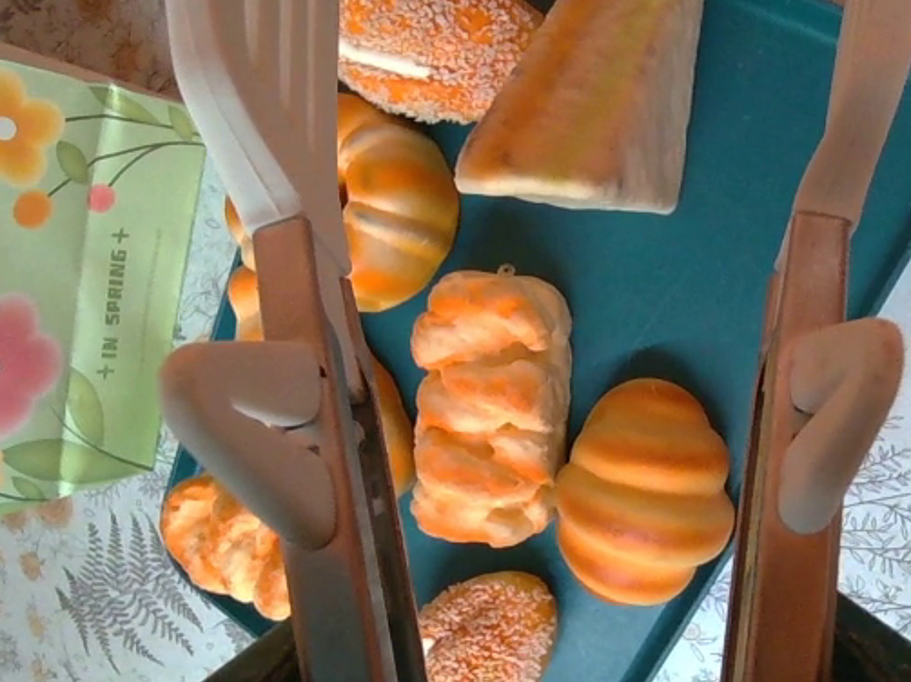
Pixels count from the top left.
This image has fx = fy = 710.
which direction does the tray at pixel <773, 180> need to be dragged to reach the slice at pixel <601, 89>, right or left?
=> left
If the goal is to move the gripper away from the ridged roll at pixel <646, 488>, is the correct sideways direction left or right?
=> left
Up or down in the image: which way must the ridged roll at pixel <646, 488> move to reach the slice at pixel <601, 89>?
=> up
